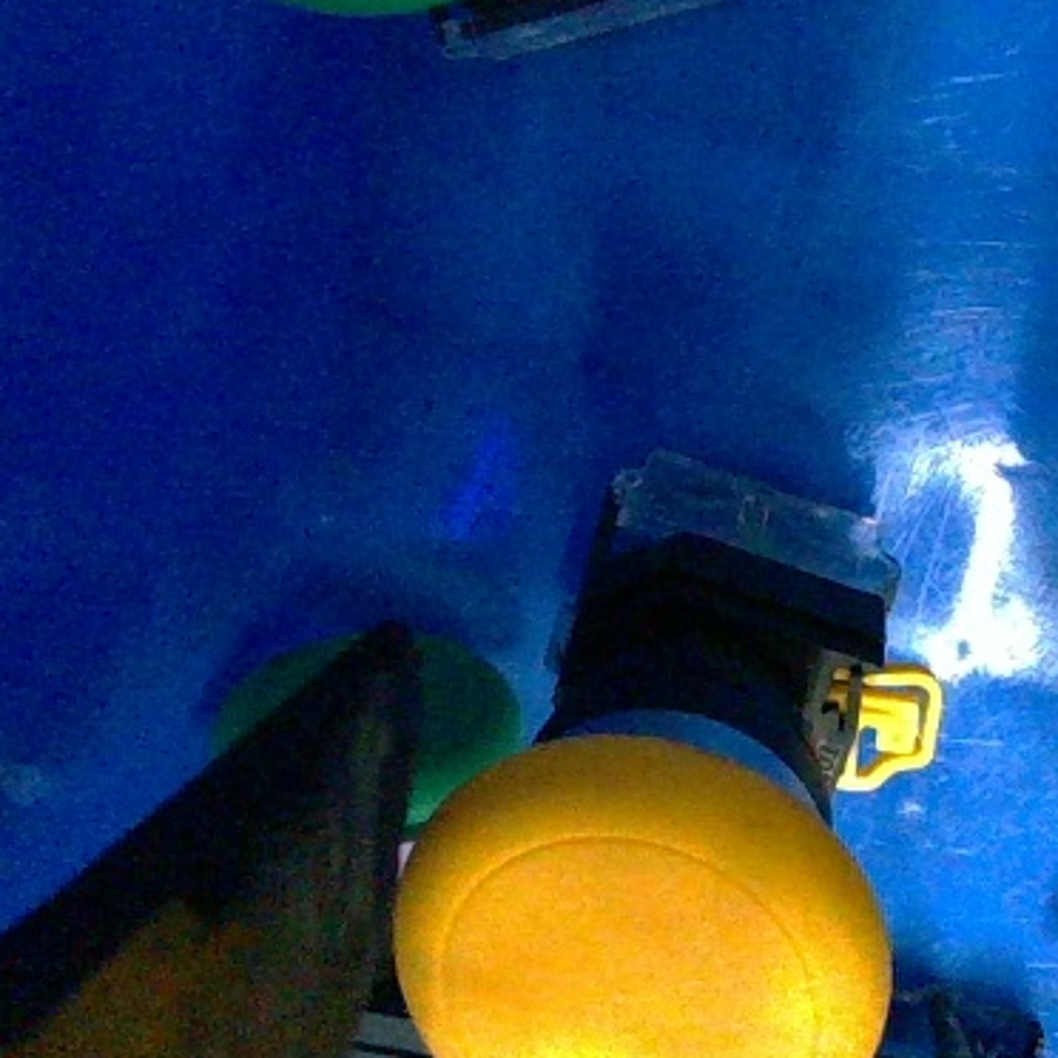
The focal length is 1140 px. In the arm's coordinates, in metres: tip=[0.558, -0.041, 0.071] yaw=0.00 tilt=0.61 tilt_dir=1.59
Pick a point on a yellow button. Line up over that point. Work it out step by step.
Yellow button: at (644, 914)
Spot straight below the gripper: (789, 626)
Offset right in the picture ≈ -0.012 m
Offset up in the picture ≈ -0.016 m
Picture right, in the arm's axes = (cos(yaw), sin(yaw)) = (cos(0.00), sin(0.00)) = (1.000, 0.000)
Picture up, in the arm's axes = (-sin(yaw), cos(yaw)) = (0.000, 1.000)
Move = offset right × picture right + offset up × picture up = -0.012 × (1.000, 0.000) + (-0.016) × (0.000, 1.000) = (-0.012, -0.016) m
Goal = tip + move = (0.558, -0.041) + (-0.012, -0.016) = (0.546, -0.057) m
Distance to move = √((-0.012)² + (-0.016)²) = 0.02000 m
Already lined up (within 0.02 m)? 0.02000 ≥ 0.02, so no
